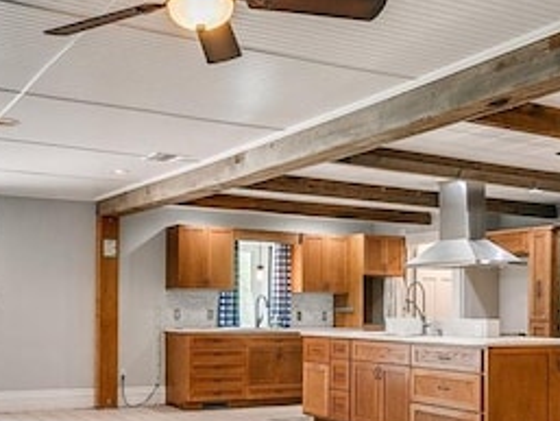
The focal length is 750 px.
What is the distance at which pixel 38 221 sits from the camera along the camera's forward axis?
805 centimetres

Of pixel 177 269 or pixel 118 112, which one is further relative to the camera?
pixel 177 269

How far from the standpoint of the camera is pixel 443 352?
5910mm

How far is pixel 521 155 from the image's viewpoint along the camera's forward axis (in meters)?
6.48

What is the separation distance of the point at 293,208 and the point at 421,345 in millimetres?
3224

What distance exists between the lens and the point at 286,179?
24.4 feet

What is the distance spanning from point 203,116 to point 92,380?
14.5ft

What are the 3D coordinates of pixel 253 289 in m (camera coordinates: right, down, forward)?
(-0.35, 1.02, 9.56)

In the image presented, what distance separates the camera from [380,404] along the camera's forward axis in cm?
642

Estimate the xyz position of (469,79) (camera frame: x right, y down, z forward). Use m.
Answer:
(0.92, -0.63, 4.03)

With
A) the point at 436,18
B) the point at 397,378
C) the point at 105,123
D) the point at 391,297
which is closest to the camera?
the point at 436,18

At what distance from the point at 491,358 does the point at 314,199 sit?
133 inches

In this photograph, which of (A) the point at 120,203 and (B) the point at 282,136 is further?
(A) the point at 120,203

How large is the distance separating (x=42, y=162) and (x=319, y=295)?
4.75 metres

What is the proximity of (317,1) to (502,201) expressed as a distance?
683cm

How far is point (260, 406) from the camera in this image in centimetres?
854

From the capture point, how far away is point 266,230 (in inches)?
372

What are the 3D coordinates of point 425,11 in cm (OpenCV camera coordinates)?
(59, -81, 339)

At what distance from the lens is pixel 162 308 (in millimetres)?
8765

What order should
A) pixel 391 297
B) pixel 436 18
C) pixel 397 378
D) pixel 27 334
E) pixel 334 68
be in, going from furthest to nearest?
pixel 391 297, pixel 27 334, pixel 397 378, pixel 334 68, pixel 436 18

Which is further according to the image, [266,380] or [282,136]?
[266,380]

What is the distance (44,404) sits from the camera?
783 cm

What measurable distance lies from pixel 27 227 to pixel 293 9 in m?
6.13
